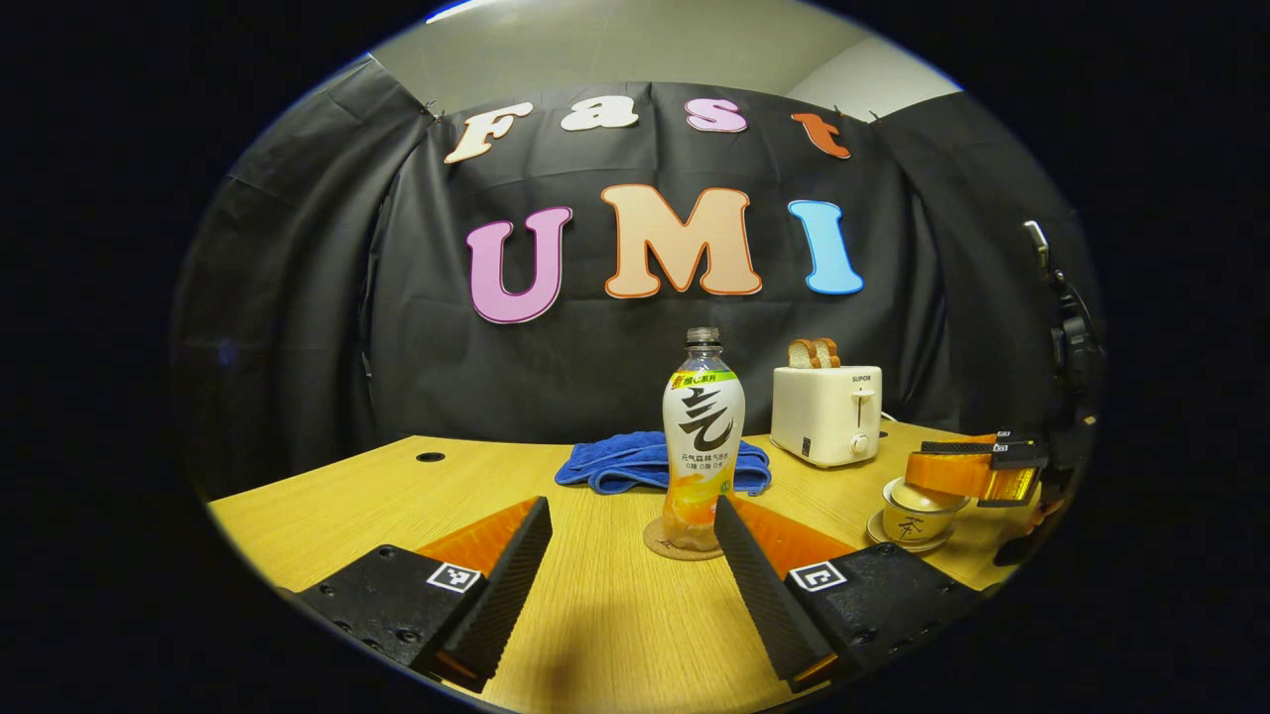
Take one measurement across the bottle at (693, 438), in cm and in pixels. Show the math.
Actual span ≈ 5.5 cm
Endpoints: (665, 438), (739, 439)
Span in pixels = √((739 - 665)² + (439 - 438)²) = 74 px
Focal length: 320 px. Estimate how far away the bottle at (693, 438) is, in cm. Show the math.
Depth = focal length × actual span / span in pixels = 320 × 5.5 / 74 = 23.8 cm
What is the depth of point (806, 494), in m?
0.318
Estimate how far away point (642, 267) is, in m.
0.721
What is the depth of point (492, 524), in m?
0.105
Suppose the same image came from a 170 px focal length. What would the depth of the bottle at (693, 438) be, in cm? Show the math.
Depth = focal length × actual span / span in pixels = 170 × 5.5 / 74 = 12.6 cm
